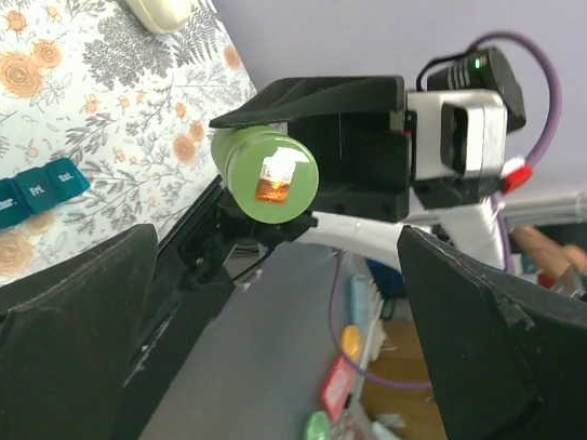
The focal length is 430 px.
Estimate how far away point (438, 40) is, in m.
0.645
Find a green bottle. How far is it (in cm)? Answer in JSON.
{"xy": [269, 170], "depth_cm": 23.2}
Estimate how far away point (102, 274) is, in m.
0.106
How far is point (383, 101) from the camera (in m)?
0.265
